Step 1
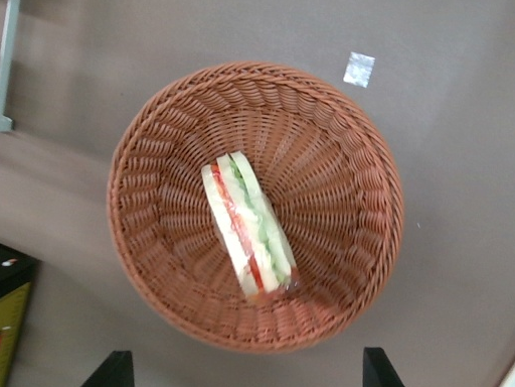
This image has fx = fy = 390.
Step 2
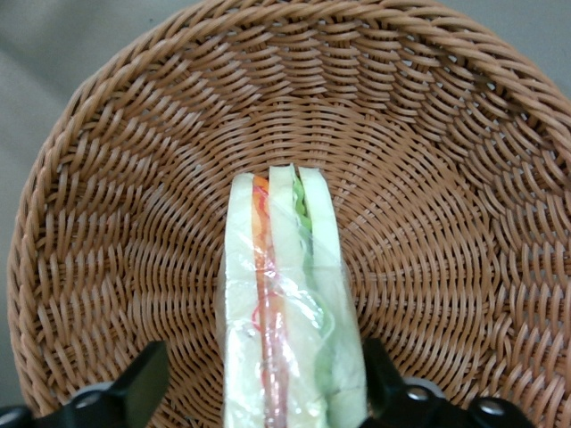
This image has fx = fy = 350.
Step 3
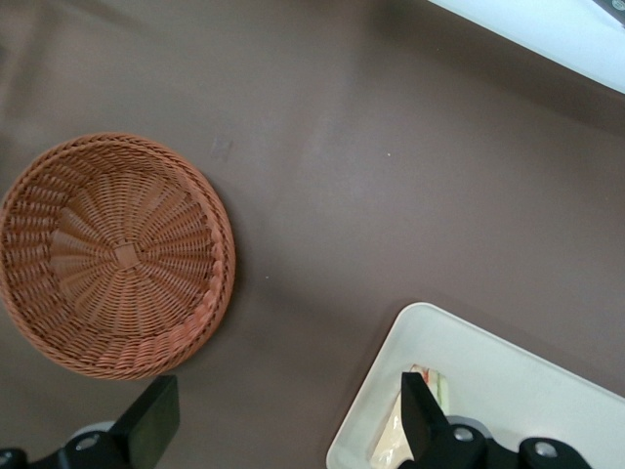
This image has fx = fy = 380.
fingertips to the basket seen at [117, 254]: 41 centimeters
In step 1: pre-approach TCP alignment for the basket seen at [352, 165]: right 9 centimeters / up 6 centimeters
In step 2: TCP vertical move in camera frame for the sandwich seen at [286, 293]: up
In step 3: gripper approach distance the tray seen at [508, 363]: 30 centimeters
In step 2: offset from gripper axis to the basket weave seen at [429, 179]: right 9 centimeters / up 7 centimeters
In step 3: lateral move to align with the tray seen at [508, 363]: right 26 centimeters
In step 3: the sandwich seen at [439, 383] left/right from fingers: right 18 centimeters
